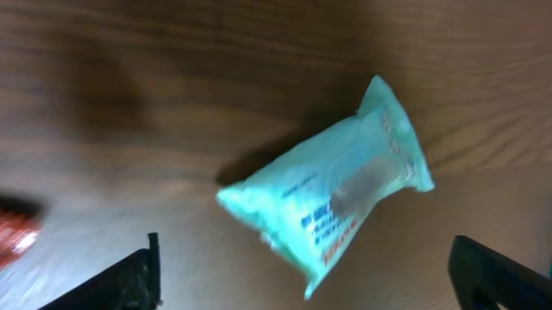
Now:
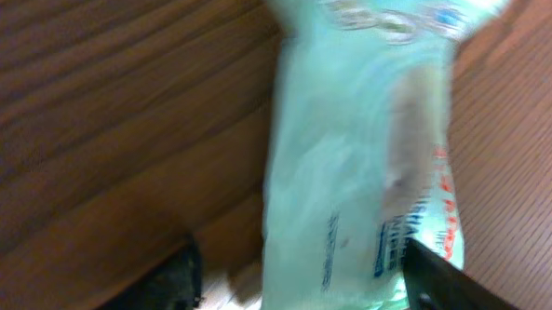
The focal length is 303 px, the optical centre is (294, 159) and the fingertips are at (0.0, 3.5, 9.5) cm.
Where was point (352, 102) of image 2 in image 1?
[357, 148]
